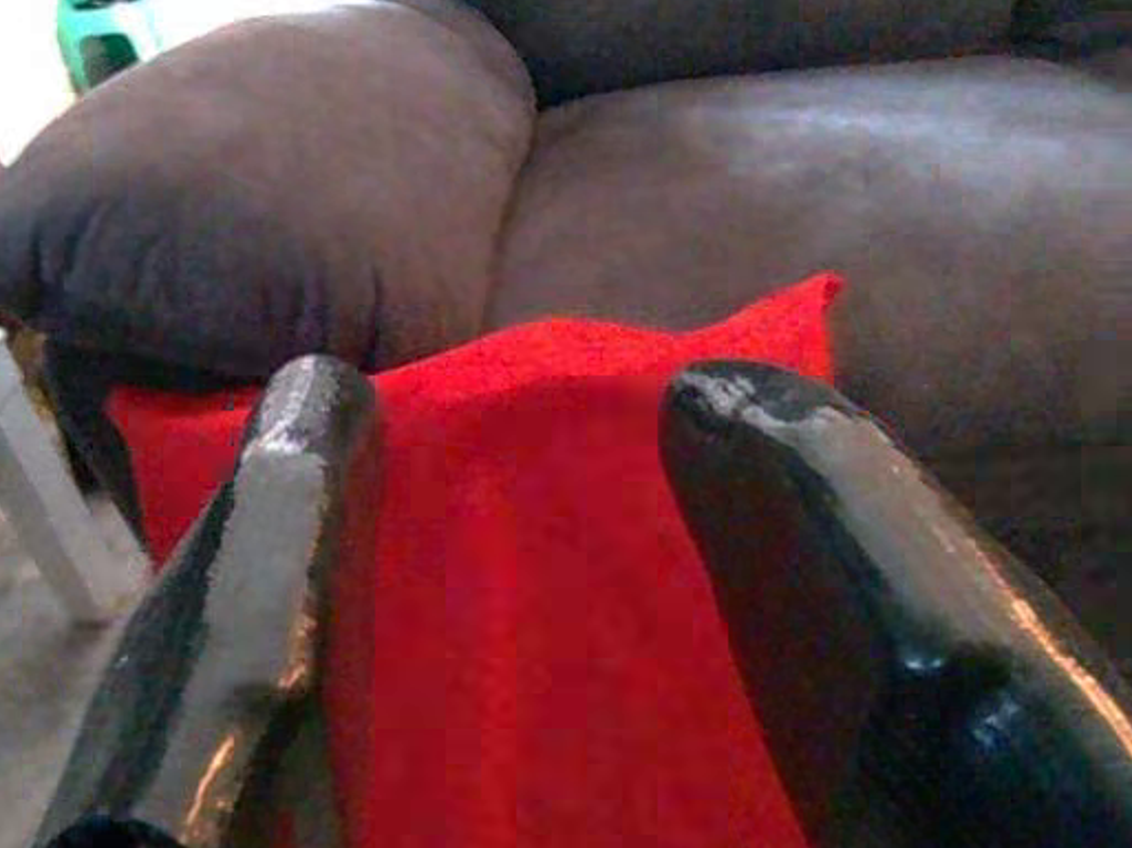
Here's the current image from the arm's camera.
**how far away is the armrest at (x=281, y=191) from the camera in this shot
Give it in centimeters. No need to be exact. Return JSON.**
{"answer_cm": 43}

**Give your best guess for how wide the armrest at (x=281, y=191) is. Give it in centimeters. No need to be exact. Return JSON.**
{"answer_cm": 25}

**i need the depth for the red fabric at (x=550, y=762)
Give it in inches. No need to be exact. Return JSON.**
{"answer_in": 15}

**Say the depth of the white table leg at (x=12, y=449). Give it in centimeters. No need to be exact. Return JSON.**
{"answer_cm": 81}

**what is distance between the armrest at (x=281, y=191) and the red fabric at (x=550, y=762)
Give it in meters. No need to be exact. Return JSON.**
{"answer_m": 0.29}

